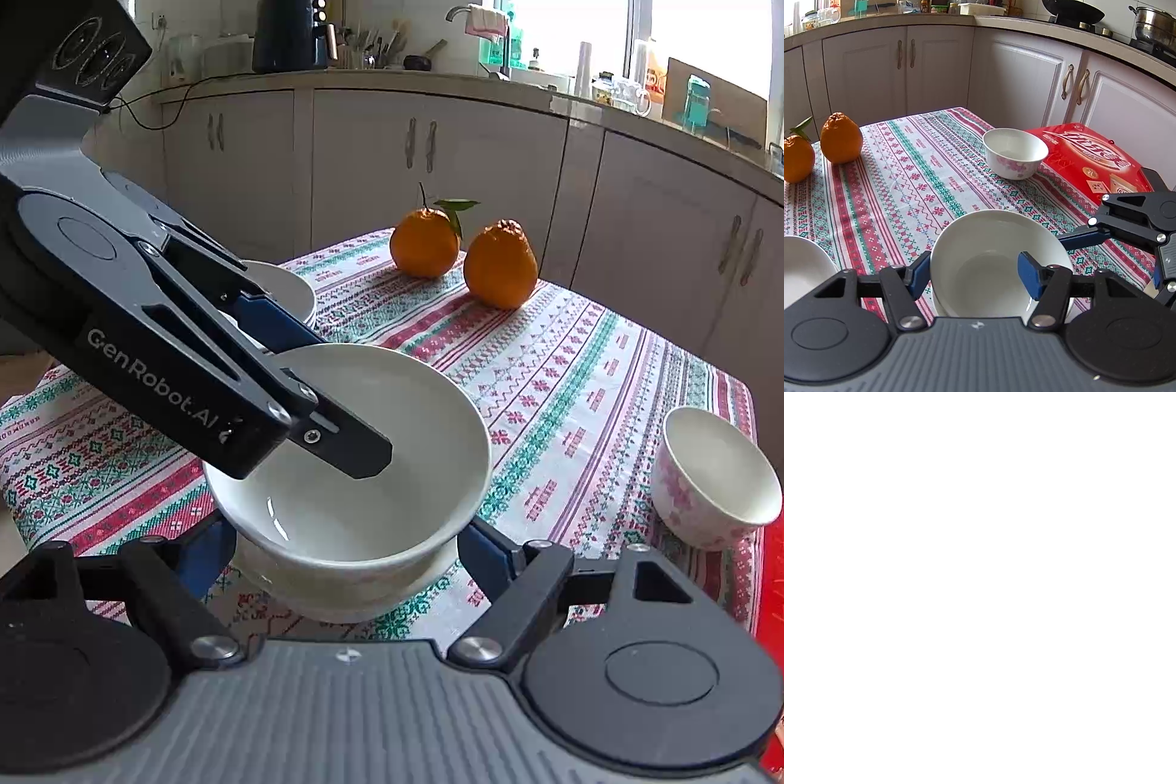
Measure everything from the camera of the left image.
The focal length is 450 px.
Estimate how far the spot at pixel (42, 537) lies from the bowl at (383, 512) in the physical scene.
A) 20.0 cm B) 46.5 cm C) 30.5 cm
A)
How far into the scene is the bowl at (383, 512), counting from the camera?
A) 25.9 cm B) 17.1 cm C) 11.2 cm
B)
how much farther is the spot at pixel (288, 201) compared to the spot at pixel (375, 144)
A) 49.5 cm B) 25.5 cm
B)
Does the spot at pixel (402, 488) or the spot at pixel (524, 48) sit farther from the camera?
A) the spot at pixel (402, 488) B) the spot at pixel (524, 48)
B)
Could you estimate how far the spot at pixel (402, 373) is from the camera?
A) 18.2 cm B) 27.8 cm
A)
